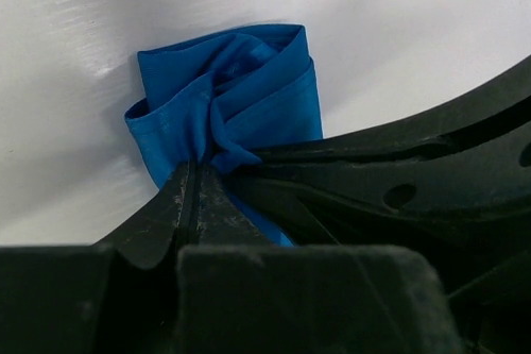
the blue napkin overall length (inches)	3
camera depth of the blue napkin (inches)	6
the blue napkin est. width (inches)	2
